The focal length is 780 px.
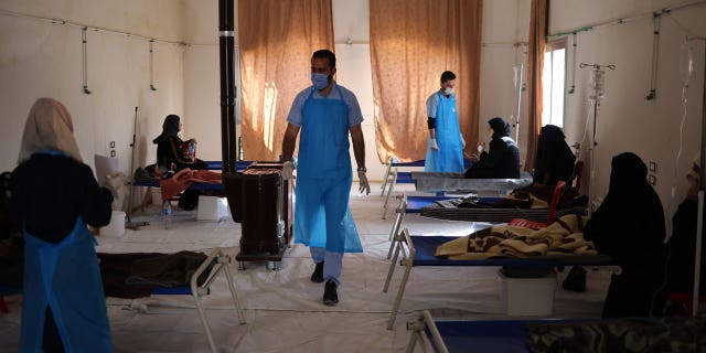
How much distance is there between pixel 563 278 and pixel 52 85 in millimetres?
4049

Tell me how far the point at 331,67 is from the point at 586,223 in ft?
5.74

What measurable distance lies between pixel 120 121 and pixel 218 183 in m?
1.15

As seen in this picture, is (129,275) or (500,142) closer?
(129,275)

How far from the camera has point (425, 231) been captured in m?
6.83

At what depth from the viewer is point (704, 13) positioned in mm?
4703

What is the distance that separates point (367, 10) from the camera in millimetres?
9602

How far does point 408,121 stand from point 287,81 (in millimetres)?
1570

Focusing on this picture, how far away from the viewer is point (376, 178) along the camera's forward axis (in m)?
10.1

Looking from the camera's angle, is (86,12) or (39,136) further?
(86,12)

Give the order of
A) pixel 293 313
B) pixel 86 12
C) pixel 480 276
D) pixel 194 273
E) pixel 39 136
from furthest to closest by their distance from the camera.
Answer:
pixel 86 12, pixel 480 276, pixel 293 313, pixel 194 273, pixel 39 136

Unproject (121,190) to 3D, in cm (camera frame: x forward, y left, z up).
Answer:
(742, 221, -13)

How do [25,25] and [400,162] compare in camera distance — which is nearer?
[25,25]

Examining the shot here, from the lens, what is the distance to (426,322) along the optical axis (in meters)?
2.76

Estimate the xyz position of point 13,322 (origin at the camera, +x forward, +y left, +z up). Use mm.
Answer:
(4215, 1845, -795)

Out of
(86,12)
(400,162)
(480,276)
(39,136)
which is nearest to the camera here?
(39,136)

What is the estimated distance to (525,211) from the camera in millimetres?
5418

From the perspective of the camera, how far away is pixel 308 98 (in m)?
4.75

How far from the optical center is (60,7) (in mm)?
6102

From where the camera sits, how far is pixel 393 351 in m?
3.84

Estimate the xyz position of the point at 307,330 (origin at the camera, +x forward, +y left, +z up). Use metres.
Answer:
(4.16, 0.25, -0.83)

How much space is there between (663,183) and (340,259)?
2.33 m

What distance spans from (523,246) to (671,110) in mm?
1856
